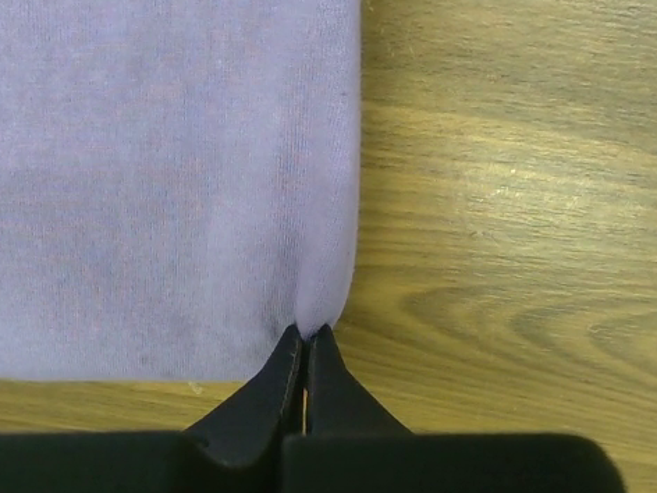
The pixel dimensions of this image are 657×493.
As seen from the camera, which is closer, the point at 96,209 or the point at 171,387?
the point at 96,209

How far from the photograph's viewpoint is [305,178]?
13.0 centimetres

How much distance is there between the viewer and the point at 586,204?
0.422 ft

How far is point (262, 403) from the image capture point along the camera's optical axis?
0.303ft

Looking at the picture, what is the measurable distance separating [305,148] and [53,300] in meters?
0.08

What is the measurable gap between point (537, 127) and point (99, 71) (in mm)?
100

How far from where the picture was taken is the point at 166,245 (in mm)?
142

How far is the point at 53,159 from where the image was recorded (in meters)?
0.13

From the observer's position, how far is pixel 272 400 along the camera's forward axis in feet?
0.31

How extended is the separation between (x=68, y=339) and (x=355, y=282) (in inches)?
3.34

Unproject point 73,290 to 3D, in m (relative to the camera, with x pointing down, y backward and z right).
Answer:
(0.012, -0.149, -0.070)

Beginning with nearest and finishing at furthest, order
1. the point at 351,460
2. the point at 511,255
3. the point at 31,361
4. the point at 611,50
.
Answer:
1. the point at 351,460
2. the point at 611,50
3. the point at 511,255
4. the point at 31,361

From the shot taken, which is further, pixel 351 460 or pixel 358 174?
pixel 358 174

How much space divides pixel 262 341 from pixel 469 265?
0.195 ft

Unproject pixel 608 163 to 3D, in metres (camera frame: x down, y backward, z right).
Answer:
(-0.019, -0.124, 0.064)

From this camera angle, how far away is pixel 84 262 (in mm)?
145

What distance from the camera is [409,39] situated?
11.7 centimetres

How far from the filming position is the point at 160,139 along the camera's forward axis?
0.13m

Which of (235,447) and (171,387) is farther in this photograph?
(171,387)

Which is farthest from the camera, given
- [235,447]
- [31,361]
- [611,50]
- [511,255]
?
[31,361]

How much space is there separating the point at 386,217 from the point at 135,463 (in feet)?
0.35

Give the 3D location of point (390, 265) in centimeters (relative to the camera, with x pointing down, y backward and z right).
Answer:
(0.5, -14.0, 1.6)

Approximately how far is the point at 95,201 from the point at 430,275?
0.09m
